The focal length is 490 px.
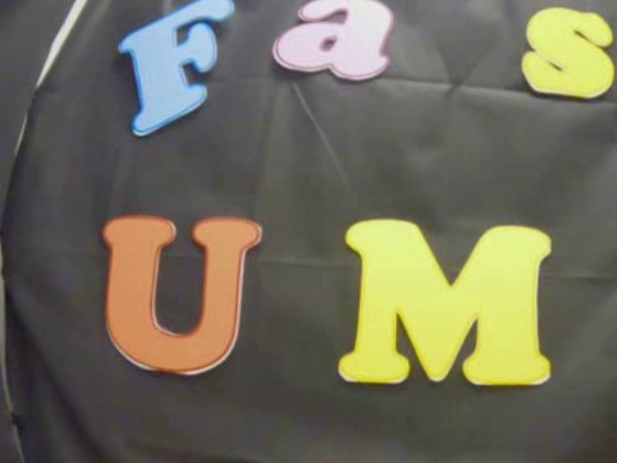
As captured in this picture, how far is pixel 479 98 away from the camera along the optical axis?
0.837 m

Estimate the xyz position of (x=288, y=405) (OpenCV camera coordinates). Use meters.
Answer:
(-0.048, 0.321, 0.768)

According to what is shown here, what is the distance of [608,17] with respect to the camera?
83.3cm

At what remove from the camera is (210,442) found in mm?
778

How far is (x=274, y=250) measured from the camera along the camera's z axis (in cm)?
84.3

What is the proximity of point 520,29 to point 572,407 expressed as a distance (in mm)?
841

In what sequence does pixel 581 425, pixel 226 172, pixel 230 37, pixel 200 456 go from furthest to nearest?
pixel 230 37
pixel 226 172
pixel 200 456
pixel 581 425

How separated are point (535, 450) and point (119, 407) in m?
0.756

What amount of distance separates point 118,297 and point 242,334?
0.274 metres

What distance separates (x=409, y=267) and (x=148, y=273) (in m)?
0.479

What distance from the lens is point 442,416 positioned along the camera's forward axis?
2.321ft

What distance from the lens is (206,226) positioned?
0.879 meters

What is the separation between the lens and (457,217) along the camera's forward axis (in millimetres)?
794

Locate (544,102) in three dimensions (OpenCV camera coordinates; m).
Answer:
(0.414, -0.288, 0.807)

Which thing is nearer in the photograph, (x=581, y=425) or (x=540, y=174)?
(x=581, y=425)

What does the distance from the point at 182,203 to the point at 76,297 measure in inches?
12.01

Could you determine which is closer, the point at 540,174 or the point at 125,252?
the point at 540,174

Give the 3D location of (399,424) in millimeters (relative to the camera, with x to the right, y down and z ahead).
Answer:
(130, 351, 721)

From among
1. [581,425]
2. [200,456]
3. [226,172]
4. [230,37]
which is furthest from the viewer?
[230,37]

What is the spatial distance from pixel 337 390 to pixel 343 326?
0.120 meters

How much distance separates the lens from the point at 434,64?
87.3 cm

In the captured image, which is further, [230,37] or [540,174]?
[230,37]

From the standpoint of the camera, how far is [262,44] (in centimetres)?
96.5
